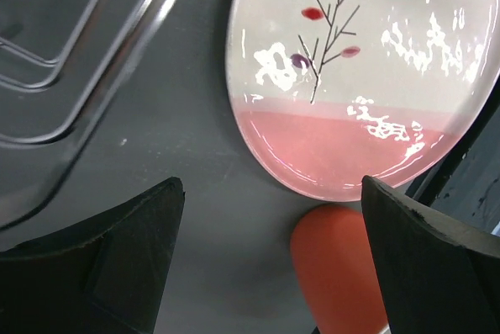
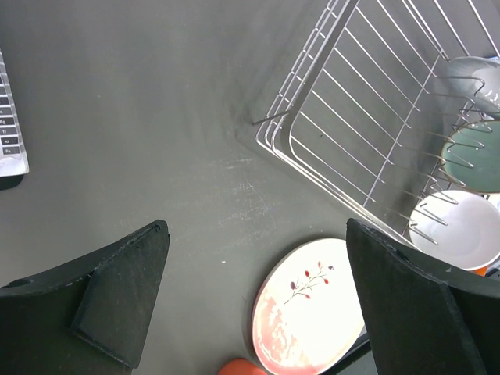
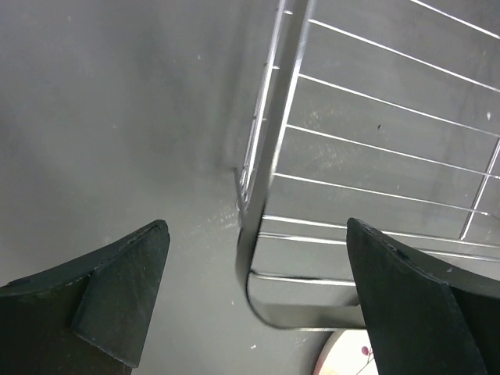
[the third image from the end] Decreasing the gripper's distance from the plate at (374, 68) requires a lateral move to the right.
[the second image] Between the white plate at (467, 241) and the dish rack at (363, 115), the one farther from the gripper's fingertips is the white plate.
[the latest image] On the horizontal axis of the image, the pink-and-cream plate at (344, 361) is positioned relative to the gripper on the right.
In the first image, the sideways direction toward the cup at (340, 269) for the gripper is right.
